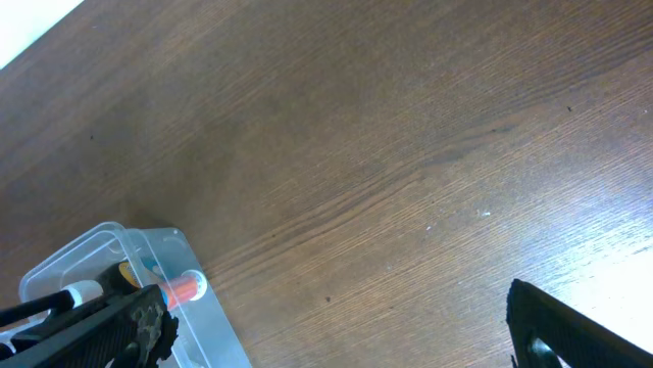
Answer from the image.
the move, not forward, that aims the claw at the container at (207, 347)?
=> 116 millimetres left, 212 millimetres down
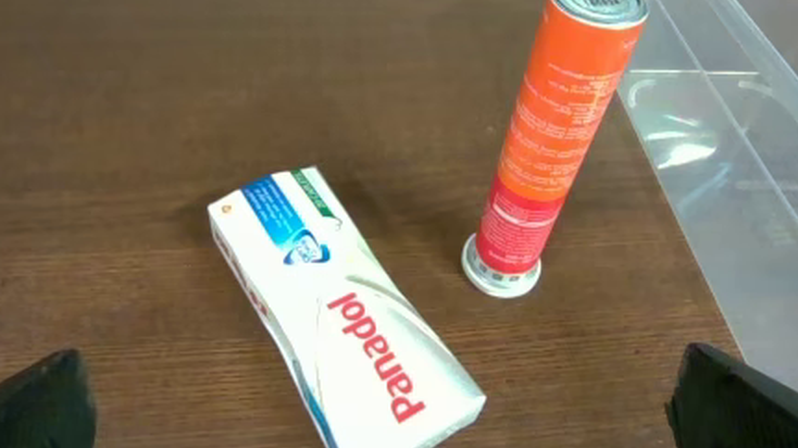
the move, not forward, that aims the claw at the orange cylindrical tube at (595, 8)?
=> 56 millimetres right, 40 millimetres up
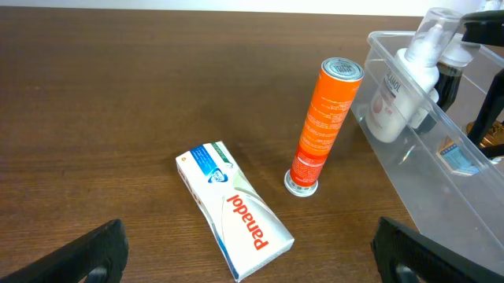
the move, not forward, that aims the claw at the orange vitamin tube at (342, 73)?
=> 57 millimetres right, 40 millimetres up
